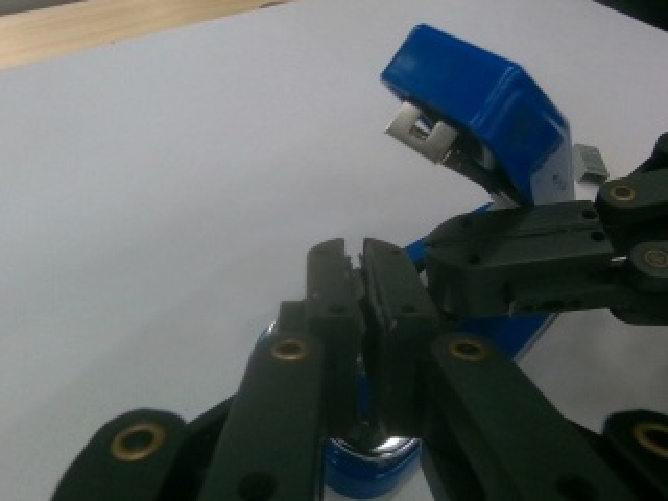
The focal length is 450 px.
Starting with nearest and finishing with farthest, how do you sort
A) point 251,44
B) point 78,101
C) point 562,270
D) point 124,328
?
point 562,270
point 124,328
point 78,101
point 251,44

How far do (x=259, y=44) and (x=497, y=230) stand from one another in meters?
0.22

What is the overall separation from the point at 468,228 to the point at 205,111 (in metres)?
0.16

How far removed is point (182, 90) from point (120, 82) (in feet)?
0.10

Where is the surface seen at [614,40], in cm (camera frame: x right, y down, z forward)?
(22.3, -16.7, 37.1)

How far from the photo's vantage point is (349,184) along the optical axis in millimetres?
206

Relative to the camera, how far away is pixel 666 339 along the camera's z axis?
0.18 m

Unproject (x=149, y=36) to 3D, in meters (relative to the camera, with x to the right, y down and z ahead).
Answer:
(-0.108, -0.125, 0.258)

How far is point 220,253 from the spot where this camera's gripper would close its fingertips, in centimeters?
7.2

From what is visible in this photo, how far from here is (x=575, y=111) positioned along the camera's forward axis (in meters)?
0.29

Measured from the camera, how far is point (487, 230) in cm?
10.6

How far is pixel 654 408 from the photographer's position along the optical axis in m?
0.16

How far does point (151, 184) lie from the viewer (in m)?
0.18

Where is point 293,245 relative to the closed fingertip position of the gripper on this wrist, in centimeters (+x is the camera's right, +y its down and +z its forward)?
(-1.9, -1.0, 6.4)

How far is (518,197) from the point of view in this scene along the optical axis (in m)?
0.11

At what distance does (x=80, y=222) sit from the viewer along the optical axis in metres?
0.17

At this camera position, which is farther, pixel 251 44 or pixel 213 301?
pixel 251 44

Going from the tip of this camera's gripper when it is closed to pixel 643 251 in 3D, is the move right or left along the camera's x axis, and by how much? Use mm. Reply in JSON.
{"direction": "right", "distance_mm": 65}

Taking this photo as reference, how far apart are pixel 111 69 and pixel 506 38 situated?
0.899 feet

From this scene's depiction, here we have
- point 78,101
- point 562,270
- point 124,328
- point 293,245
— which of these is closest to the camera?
point 562,270

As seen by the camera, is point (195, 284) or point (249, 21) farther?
point (249, 21)

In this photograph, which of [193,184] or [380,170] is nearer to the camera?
[193,184]

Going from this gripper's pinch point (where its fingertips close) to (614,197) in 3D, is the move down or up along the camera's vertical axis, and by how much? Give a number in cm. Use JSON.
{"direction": "up", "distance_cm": 2.1}

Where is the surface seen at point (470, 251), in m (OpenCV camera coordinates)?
(0.030, 0.000, 0.102)

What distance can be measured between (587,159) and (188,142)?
0.20 meters

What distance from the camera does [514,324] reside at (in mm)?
151

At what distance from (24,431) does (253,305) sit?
0.07 meters
